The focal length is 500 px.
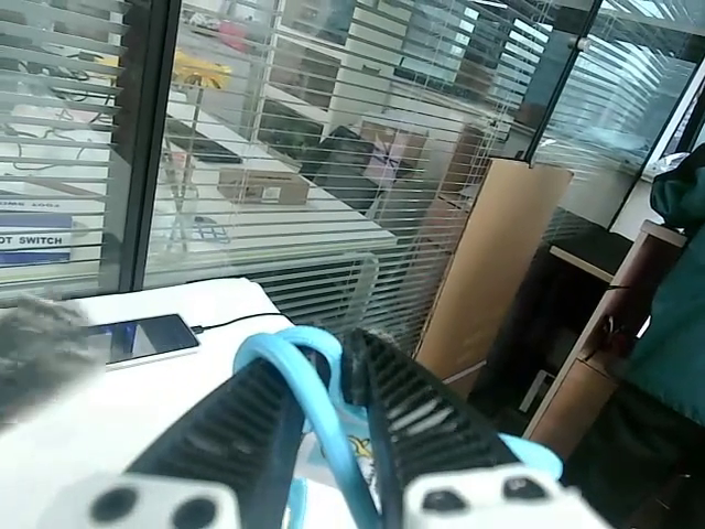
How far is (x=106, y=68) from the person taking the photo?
612 mm

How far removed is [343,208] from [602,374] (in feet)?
2.319

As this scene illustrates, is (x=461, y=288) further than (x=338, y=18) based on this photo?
Yes

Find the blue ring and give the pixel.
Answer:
(299, 365)

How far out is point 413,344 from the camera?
1.410 m

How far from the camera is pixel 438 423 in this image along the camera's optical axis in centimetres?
9.5

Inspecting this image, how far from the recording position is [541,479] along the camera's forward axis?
0.078 m

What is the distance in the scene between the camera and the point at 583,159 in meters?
1.507

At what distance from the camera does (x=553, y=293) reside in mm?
1848

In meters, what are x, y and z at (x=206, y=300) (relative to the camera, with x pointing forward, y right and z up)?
(0.757, -0.240, -0.054)

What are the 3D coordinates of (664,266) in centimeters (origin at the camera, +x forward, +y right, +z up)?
(110.4, 66.5, -0.3)

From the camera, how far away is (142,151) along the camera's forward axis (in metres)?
0.664

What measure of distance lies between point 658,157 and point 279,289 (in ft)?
5.356

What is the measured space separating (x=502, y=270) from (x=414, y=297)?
331 mm

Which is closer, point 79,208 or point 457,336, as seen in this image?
point 79,208

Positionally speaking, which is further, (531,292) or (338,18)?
(531,292)

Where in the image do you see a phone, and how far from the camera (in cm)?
[144,336], 63.4 cm

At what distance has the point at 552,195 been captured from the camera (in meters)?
1.486
